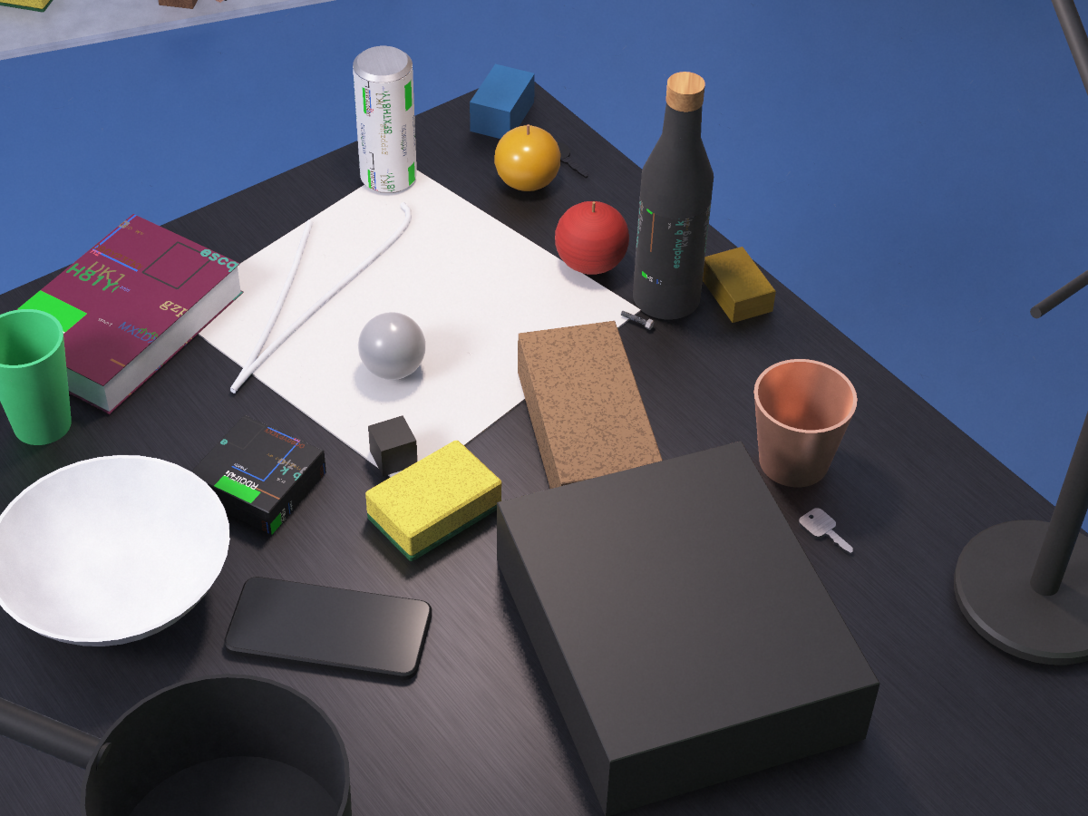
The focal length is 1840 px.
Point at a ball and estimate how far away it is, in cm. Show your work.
Position in the image: (392, 345)
Endpoints: (358, 345), (425, 345)
Size in the image = 425 − 358 = 67 px
True size ≈ 5.5 cm
Distance = focal length × true size ÷ size in the image = 1840 × 5.5 ÷ 67 = 151.0 cm
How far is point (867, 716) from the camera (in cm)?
129.1
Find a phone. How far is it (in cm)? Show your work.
Position in the image: (329, 627)
Endpoints: (234, 613), (424, 642)
Size in the image = √((424 − 234)² + (642 − 613)²) = 192 px
True size ≈ 14.5 cm
Distance = focal length × true size ÷ size in the image = 1840 × 14.5 ÷ 192 = 139.0 cm
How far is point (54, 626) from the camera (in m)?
1.35
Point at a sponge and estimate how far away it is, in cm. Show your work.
Position in the image: (433, 500)
Endpoints: (381, 531), (486, 467)
Size in the image = √((486 − 381)² + (531 − 467)²) = 123 px
True size ≈ 9.7 cm
Distance = focal length × true size ÷ size in the image = 1840 × 9.7 ÷ 123 = 145.1 cm
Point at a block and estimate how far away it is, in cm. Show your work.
Position in the image: (501, 101)
Endpoints: (474, 95), (529, 108)
Size in the image = √((529 − 474)² + (108 − 95)²) = 57 px
True size ≈ 5.7 cm
Distance = focal length × true size ÷ size in the image = 1840 × 5.7 ÷ 57 = 184.0 cm
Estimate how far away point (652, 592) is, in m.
1.31
